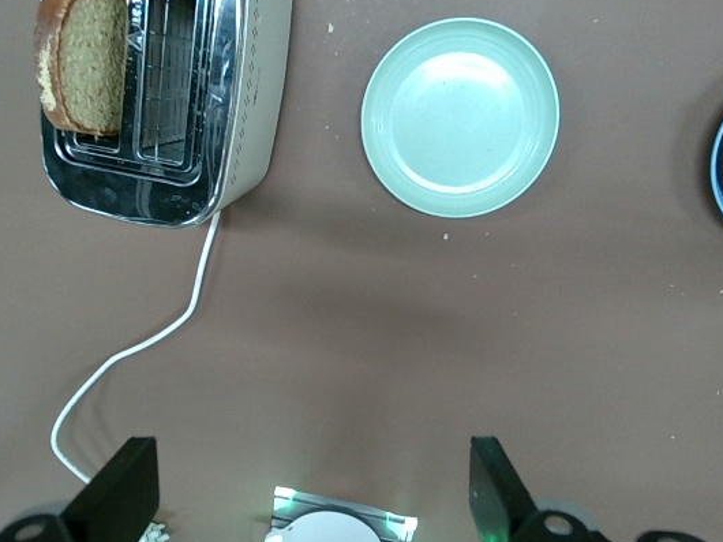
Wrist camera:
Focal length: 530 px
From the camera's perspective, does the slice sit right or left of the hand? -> left
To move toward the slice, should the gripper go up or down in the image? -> up
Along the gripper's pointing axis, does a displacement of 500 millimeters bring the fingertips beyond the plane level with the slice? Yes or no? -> yes
